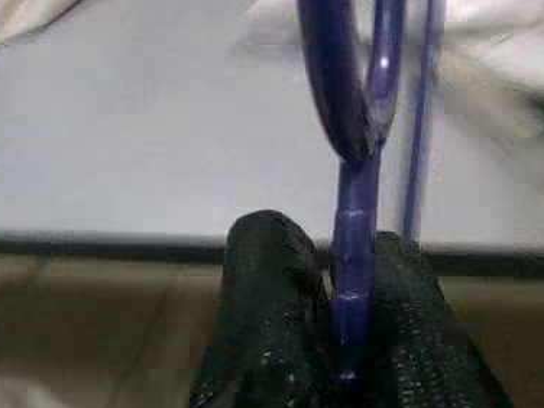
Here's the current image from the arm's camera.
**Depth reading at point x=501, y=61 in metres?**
~0.211 m

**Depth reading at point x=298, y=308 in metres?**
~0.066 m

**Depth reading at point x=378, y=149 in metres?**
~0.069 m

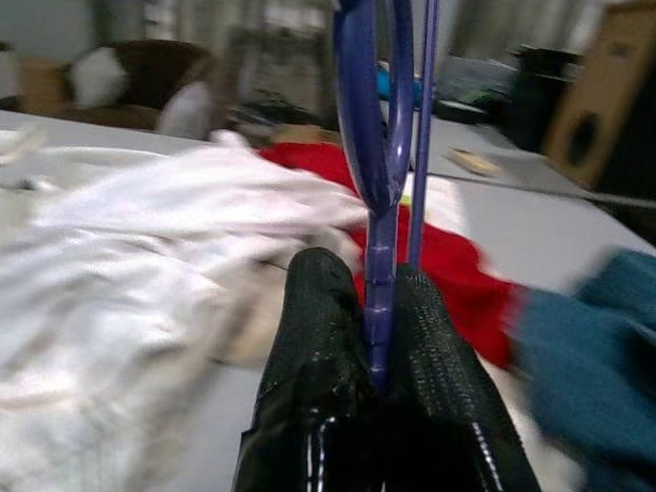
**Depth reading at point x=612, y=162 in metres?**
~0.840 m

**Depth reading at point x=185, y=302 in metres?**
~0.254 m

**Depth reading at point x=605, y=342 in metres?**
~0.301 m

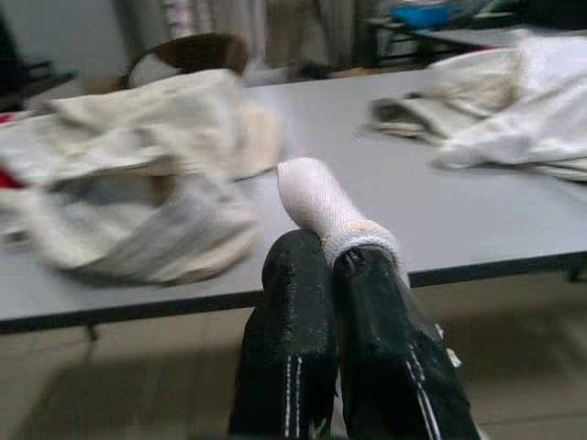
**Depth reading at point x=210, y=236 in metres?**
~0.246 m

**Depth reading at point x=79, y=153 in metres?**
~0.375 m

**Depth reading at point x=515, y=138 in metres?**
~0.370 m

